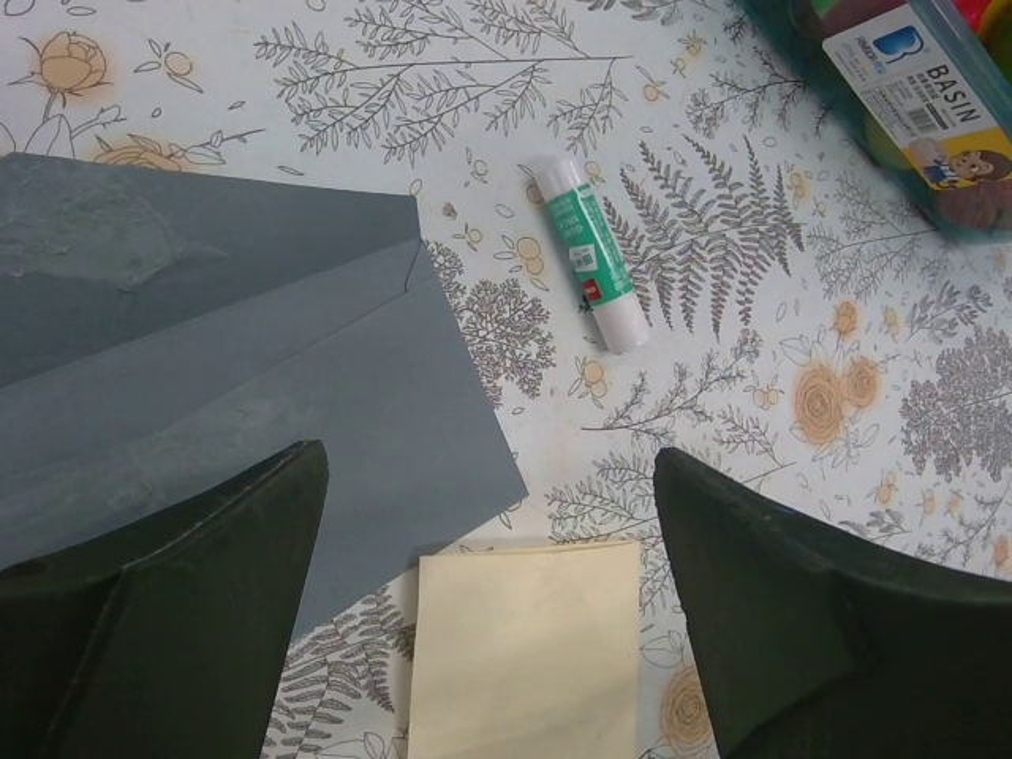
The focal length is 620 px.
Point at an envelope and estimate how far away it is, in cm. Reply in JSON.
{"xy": [198, 323], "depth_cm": 19.9}
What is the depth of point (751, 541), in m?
0.09
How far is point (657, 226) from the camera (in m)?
0.29
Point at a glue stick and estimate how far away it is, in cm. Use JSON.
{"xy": [571, 198], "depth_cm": 24.8}
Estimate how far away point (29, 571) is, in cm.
7.3
